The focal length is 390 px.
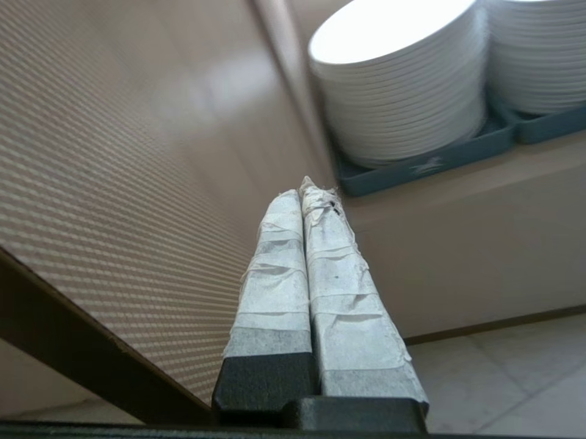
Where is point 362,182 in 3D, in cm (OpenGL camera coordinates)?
(11.1, 6.0, -64.4)

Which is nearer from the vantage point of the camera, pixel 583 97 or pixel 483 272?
pixel 583 97

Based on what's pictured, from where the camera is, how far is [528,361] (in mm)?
776

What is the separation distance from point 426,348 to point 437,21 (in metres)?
0.645

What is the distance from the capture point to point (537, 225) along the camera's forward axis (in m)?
0.633

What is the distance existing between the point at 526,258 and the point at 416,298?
0.195 meters

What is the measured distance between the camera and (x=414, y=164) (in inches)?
24.64

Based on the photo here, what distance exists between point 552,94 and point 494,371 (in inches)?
20.37

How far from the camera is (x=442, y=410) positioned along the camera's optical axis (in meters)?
0.766

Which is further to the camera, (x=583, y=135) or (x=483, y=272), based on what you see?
(x=483, y=272)

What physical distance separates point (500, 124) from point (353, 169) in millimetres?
231

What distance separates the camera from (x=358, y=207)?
2.116 ft

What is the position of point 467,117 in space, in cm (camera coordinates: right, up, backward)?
(26.5, 15.5, -61.5)

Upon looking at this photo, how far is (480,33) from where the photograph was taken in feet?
1.836

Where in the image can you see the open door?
(59, 152)

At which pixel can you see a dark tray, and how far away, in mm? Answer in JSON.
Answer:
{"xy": [425, 164], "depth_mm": 624}

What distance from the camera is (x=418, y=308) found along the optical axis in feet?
2.556

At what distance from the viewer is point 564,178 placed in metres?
0.572
